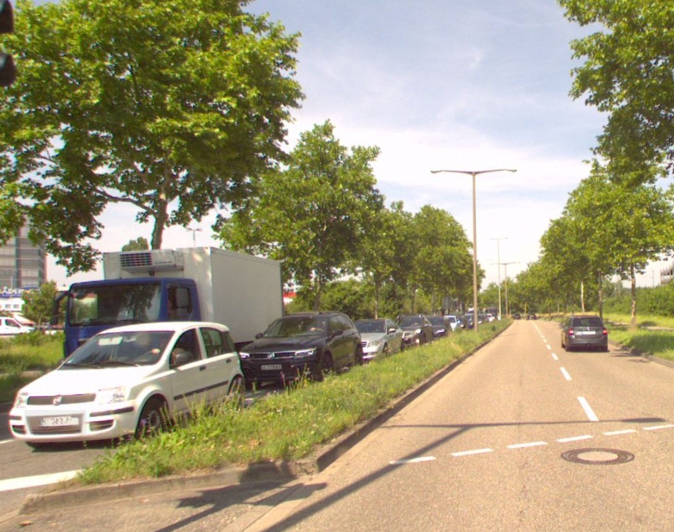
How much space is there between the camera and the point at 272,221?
3279 centimetres

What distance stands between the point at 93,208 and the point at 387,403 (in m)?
18.3

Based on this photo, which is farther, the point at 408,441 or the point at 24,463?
the point at 24,463

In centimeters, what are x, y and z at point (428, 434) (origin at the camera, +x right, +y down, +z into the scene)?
(111, 199, 719)

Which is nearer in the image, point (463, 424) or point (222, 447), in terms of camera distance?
point (222, 447)

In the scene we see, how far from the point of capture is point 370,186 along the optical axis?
37012 mm

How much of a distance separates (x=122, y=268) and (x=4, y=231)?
258 inches

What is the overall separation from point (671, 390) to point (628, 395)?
3.90 ft

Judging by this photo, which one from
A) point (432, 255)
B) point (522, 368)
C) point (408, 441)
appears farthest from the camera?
point (432, 255)

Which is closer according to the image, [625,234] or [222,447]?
[222,447]

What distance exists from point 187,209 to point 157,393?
14269 mm

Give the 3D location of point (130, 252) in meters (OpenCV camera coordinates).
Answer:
(-4.48, -0.25, 16.14)

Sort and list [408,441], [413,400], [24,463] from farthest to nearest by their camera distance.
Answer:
[413,400], [24,463], [408,441]

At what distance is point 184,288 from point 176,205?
8.28m

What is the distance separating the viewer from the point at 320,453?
6.22 m

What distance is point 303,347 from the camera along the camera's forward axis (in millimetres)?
13466

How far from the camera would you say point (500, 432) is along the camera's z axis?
7017mm

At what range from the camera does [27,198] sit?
75.0 feet

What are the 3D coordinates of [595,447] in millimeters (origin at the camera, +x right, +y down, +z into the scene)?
(2762, 1935, 6023)

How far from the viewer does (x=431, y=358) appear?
15.1 metres

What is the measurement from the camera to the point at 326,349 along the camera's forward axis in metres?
14.3

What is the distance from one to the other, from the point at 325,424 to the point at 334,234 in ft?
103

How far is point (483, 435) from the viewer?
277 inches
